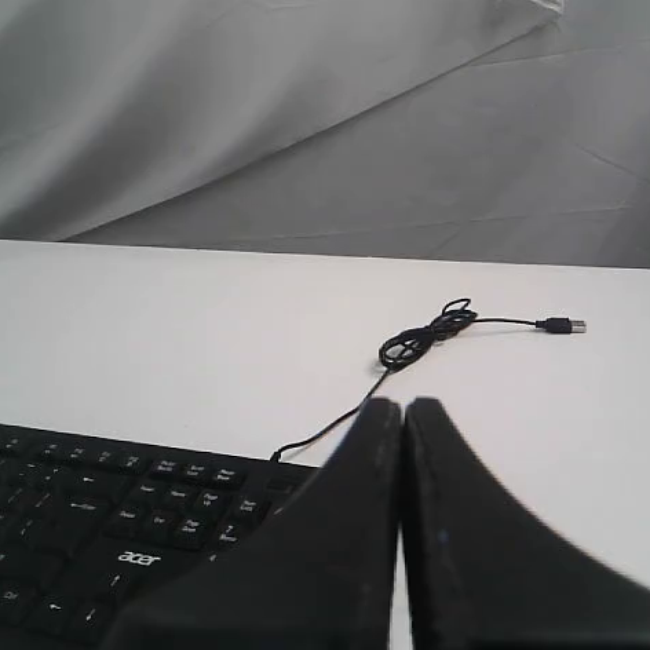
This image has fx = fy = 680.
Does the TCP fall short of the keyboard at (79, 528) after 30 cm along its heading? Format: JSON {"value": false}
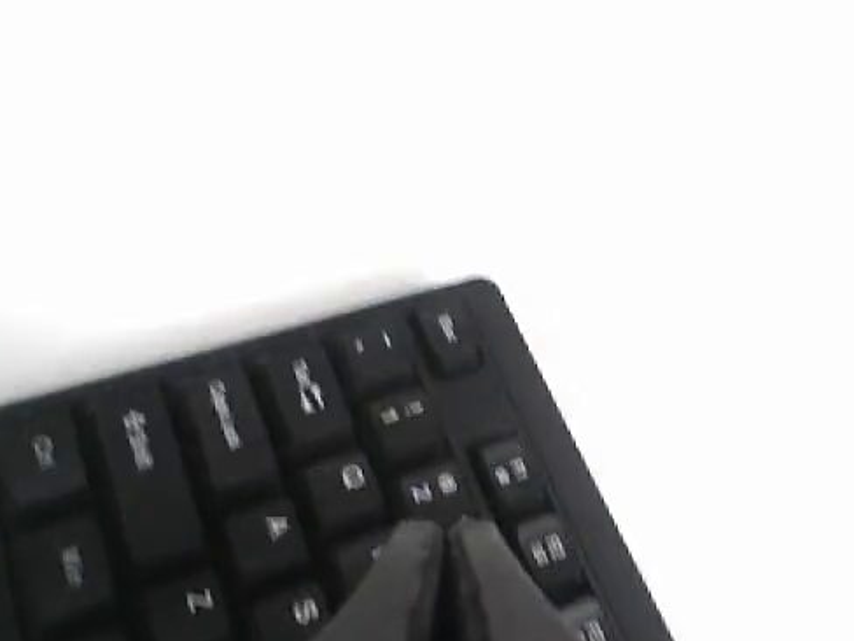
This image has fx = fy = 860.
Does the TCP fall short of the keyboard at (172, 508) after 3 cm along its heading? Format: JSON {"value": true}
